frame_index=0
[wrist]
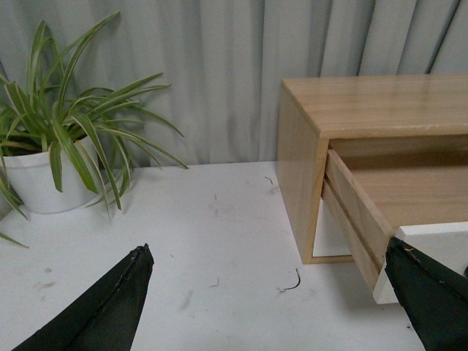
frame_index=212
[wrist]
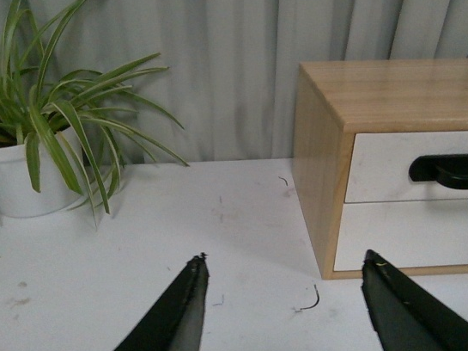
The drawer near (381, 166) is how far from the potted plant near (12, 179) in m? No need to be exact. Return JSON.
{"result_m": 0.49}

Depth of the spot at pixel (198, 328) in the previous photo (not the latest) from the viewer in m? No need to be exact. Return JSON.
{"result_m": 0.34}

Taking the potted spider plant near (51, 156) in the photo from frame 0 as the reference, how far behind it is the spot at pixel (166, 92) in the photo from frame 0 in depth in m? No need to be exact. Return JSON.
{"result_m": 0.18}

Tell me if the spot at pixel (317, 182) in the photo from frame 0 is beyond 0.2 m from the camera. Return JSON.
{"result": true}

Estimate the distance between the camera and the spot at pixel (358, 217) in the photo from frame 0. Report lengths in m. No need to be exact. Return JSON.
{"result_m": 0.27}

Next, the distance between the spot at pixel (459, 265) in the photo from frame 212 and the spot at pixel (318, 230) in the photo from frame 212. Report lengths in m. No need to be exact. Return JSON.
{"result_m": 0.17}

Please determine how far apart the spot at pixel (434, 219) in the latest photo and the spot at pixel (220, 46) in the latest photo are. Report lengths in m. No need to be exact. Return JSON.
{"result_m": 0.40}

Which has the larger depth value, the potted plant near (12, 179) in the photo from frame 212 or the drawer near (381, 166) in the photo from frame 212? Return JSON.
{"result": "potted plant"}

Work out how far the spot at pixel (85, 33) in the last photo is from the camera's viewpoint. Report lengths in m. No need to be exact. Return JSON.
{"result_m": 0.55}

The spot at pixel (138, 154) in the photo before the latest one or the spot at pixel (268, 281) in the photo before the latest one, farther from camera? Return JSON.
{"result": "spot at pixel (138, 154) in the photo before the latest one"}

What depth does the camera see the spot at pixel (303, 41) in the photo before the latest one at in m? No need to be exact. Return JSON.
{"result_m": 0.54}

